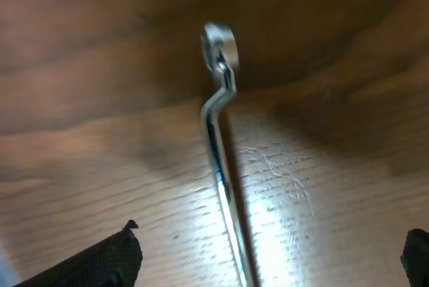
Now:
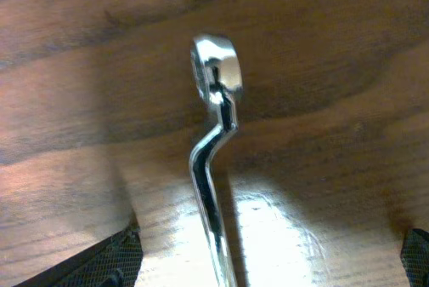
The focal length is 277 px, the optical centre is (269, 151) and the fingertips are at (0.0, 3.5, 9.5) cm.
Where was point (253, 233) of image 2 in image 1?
[252, 182]
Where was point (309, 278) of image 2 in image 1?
[297, 220]
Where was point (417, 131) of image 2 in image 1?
[374, 95]
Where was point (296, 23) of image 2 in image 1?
[279, 16]
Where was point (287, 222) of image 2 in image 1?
[278, 172]
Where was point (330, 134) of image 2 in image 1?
[307, 100]
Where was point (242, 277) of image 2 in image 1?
[245, 220]
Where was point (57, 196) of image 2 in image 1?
[98, 155]
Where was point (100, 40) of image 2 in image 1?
[134, 33]
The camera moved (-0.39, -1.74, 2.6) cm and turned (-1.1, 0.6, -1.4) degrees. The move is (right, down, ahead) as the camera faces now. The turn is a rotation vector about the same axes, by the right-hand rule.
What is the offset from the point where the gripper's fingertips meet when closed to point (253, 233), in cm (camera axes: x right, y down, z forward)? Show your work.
In image 1: (252, 182)
Lens distortion: small
Corrected for the turn = (252, 182) rotated by (1.1, -0.6, 1.4) degrees = (248, 176)
Shift in y = 176 - 233 = -57 px
Pixels from centre = 176 - 151 = 25 px
Depth = (focal length * move down - pixels from centre * move ahead) / shift = (277 * (-1.74) - 25 * 2.6) / (-57) = (-481.98 - 65) / (-57) = -546.98 / (-57) = 9.6 cm
Right of the camera = (x - centre x) * depth / focal length = (253 - 269) * 9.6 / 277 = -0.6 cm
Down from the camera = (y - centre y) * depth / focal length = (233 - 151) * 9.6 / 277 = 2.8 cm
From the fingertips = (right, down, depth) - fingertips = (-0.6, 2.8, 9.6) - (0.0, 3.5, 9.5) = (-0.6, -0.7, 0.1) cm
Is that point where the fingertips would close? yes
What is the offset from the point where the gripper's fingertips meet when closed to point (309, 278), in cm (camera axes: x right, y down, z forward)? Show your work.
In image 1: (297, 220)
Lens distortion: small
Corrected for the turn = (297, 220) rotated by (1.1, -0.6, 1.4) degrees = (292, 215)
Shift in y = 215 - 278 = -63 px
Pixels from centre = 215 - 151 = 64 px
Depth = (focal length * move down - pixels from centre * move ahead) / shift = (277 * (-1.74) - 64 * 2.6) / (-63) = (-481.98 - 166.4) / (-63) = -648.38 / (-63) = 10.3 cm
Right of the camera = (x - centre x) * depth / focal length = (309 - 269) * 10.3 / 277 = 1.5 cm
Down from the camera = (y - centre y) * depth / focal length = (278 - 151) * 10.3 / 277 = 4.7 cm
From the fingertips = (right, down, depth) - fingertips = (1.5, 4.7, 10.3) - (0.0, 3.5, 9.5) = (1.5, 1.2, 0.8) cm
Is that point where the fingertips would close? maybe
